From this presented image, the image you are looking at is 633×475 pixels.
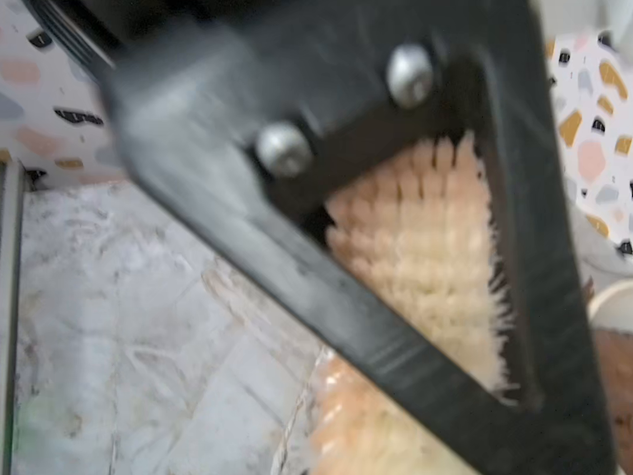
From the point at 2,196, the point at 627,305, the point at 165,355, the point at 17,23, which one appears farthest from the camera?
the point at 2,196

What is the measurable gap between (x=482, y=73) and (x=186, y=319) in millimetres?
411

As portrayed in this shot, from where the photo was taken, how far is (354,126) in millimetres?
56

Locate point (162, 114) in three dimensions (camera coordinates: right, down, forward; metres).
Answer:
(-0.018, -0.014, 0.056)

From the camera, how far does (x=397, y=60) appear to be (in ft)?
0.17

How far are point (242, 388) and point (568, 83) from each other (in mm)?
649

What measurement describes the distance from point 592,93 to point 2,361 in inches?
30.59

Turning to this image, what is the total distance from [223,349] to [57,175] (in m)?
0.33

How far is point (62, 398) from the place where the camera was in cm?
37.3

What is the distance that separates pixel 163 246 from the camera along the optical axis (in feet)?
1.58

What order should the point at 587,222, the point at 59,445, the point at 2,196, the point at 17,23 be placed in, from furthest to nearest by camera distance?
the point at 587,222 > the point at 2,196 > the point at 17,23 > the point at 59,445

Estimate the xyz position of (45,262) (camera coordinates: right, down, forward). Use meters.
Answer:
(-0.261, 0.026, 0.465)

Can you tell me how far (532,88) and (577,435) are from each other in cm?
4.5

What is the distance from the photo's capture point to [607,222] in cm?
55.5

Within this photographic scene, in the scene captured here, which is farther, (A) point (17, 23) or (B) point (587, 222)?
(B) point (587, 222)

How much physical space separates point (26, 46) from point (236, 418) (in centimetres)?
41.1

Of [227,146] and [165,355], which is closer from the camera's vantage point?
[227,146]

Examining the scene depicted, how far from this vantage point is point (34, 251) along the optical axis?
47.3cm

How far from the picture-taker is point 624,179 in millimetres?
523

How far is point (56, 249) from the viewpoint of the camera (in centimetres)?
47.6

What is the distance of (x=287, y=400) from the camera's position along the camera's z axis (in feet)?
1.21

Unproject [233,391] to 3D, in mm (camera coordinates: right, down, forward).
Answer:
(-70, 131, 375)

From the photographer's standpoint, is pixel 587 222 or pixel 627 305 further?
pixel 587 222
